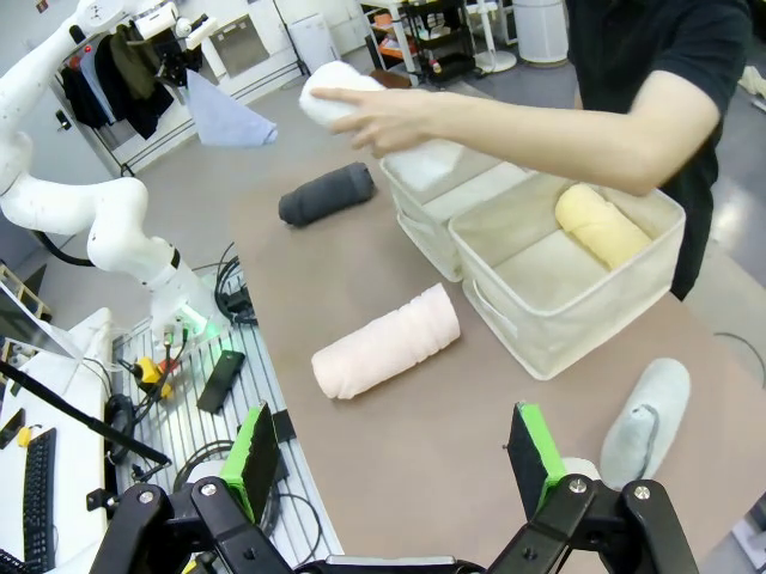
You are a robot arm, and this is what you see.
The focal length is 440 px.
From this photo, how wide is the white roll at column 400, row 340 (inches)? Close to 3.2 in.
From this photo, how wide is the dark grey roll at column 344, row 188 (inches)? Close to 3.2 in.
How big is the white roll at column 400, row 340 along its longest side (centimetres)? It comes to about 21.0 cm.
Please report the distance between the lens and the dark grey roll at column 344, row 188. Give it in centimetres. Somewhere near 87.5 cm.
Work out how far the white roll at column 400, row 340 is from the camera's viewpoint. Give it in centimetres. Around 59.1 cm.
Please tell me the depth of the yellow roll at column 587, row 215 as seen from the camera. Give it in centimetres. It's about 61.8 cm away.
